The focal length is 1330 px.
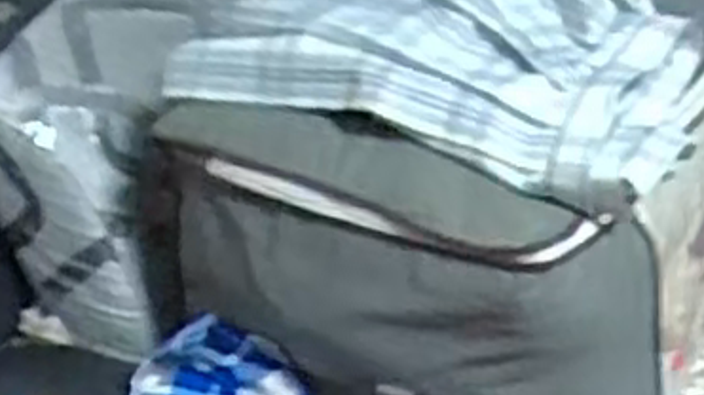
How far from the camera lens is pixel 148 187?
1233 mm

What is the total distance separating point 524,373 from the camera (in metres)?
0.991

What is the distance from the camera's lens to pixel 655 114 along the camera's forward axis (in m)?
1.086

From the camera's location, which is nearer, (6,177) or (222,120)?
(222,120)

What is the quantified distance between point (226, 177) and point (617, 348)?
1.078 feet

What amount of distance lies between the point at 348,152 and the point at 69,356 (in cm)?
36.1

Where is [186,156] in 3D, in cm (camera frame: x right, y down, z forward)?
(-13.0, -3.2, 106.5)

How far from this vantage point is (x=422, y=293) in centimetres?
98.9

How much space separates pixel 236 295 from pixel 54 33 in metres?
0.310

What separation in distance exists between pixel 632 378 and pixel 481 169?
19.7 centimetres

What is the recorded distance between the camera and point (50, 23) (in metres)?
1.206

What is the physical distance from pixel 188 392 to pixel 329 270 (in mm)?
171

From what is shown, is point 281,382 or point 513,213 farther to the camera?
point 281,382

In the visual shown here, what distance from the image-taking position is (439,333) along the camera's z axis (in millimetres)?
996

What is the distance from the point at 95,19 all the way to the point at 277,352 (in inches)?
14.02

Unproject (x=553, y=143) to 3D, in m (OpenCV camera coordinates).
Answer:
(0.149, -0.040, 0.978)

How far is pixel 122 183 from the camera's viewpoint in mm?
1173

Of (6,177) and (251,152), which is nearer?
(251,152)

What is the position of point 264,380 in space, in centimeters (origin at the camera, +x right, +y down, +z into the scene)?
(-7.2, 15.2, 110.3)

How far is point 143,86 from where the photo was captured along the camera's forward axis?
1188 millimetres

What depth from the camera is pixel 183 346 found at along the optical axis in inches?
43.59
